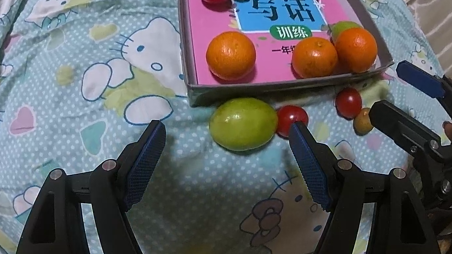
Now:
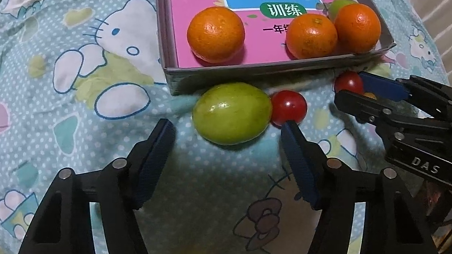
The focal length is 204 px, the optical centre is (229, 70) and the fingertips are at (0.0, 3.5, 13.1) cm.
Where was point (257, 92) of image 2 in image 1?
[265, 106]
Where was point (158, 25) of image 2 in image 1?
[181, 45]
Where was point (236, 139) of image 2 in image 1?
[246, 146]
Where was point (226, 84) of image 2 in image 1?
[238, 99]
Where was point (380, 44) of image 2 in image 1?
[379, 62]
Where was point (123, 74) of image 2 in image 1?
[148, 87]
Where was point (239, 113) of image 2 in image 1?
[249, 123]
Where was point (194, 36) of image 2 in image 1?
[212, 57]
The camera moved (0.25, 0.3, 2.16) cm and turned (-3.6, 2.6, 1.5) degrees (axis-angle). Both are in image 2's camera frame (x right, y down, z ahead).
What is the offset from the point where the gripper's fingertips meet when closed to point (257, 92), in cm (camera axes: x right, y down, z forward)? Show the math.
Same point in image 1: (265, 106)
Lens distortion: small
With the camera's turn undone = (265, 106) rotated by (3.6, -2.6, -1.5) degrees = (256, 92)
Shift in x = 256 - 257 = -1 px, too small to triangulate
Depth by eye ~ 12.4 cm
Right of the camera = (x - centre x) * depth / focal length = (257 - 229) * 12.4 / 204 = 1.7 cm
Down from the camera = (y - centre y) * depth / focal length = (92 - 70) * 12.4 / 204 = 1.3 cm
From the fingertips = (right, down, depth) - fingertips = (1.7, 1.3, 12.4) - (0.0, 3.5, 13.1) = (1.7, -2.2, -0.7) cm
If I closed now, would that point be between the fingertips? no
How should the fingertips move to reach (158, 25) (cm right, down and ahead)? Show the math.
Same point in image 1: (181, 45)
Lens distortion: too large to triangulate
Depth by eye ~ 11.5 cm
Right of the camera ~ -4.3 cm
Down from the camera ~ -2.7 cm
From the fingertips = (right, down, depth) - fingertips = (-4.3, -2.7, 11.5) - (0.0, 3.5, 13.1) = (-4.3, -6.2, -1.6) cm
If I closed now, would that point be between the fingertips? no
